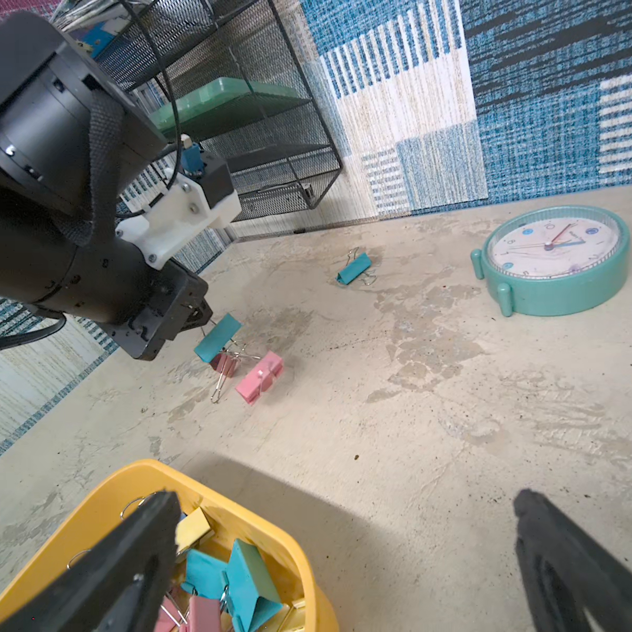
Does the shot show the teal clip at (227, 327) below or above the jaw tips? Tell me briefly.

In the shot, the teal clip at (227, 327) is above the jaw tips.

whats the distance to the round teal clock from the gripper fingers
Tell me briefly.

Something like 32.4 cm.

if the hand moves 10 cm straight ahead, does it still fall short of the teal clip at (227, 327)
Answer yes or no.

yes

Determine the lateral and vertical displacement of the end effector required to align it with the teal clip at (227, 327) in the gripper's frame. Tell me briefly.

The gripper should go 13.0 cm left and 9.6 cm down.

